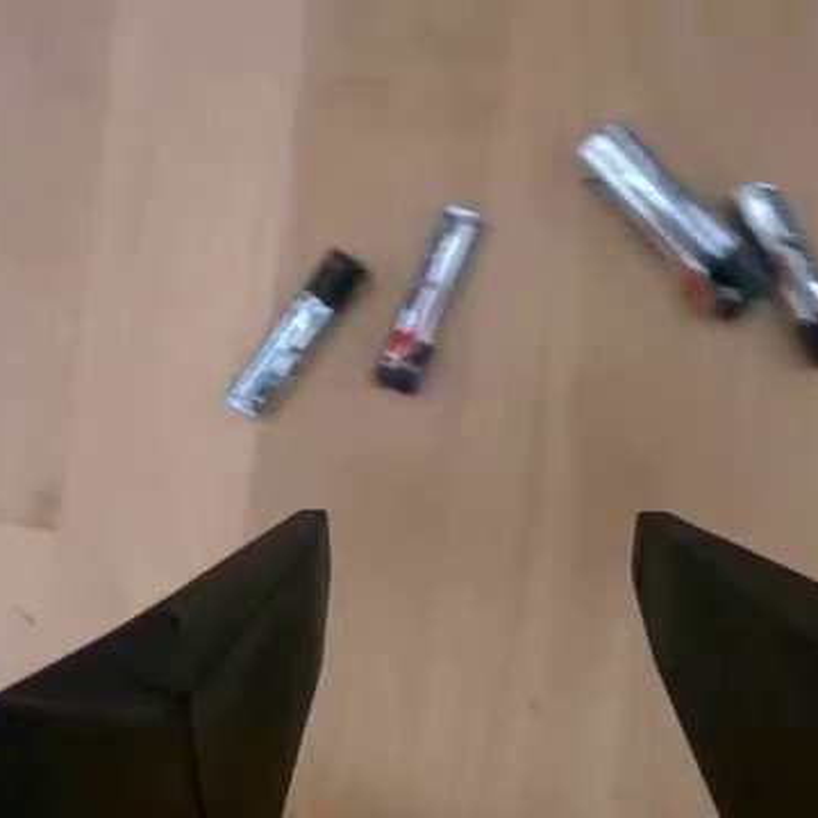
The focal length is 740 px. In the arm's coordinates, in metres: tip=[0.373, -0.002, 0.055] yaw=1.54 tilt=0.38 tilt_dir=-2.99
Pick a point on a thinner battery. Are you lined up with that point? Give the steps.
Thinner battery: pixel (407, 355)
Going straight down, the gripper lands at: (496, 507)
Error right in the image ≈ -0.019 m
Error up in the image ≈ 0.034 m
Image right, in the arm's axes = (cos(yaw), sin(yaw)) = (cos(1.54), sin(1.54)) = (0.031, 1.000)
Image up, in the arm's axes = (-sin(yaw), cos(yaw)) = (-1.000, 0.031)
Move = error right × image right + error up × image up = -0.019 × (0.031, 1.000) + 0.034 × (-1.000, 0.031) = (-0.035, -0.018) m
Target = tip + move = (0.373, -0.002) + (-0.035, -0.018) = (0.338, -0.020) m
Distance to move = √((-0.035)² + (-0.018)²) = 0.039 m
Lined up (within 0.02 m)? 0.039 ≥ 0.02, so no
